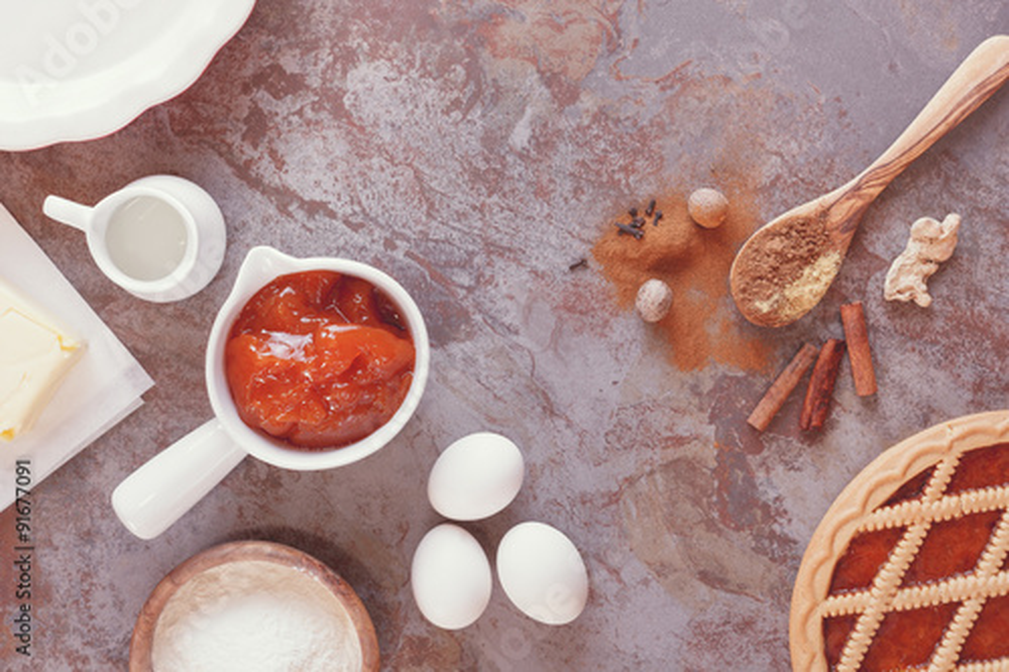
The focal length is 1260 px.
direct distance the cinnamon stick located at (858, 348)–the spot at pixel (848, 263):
48 mm
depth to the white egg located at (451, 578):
657 mm
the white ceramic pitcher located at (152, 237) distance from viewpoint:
668 mm
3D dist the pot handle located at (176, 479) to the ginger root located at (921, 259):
417 mm
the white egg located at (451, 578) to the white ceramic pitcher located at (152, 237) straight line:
239 mm
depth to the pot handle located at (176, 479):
628 mm
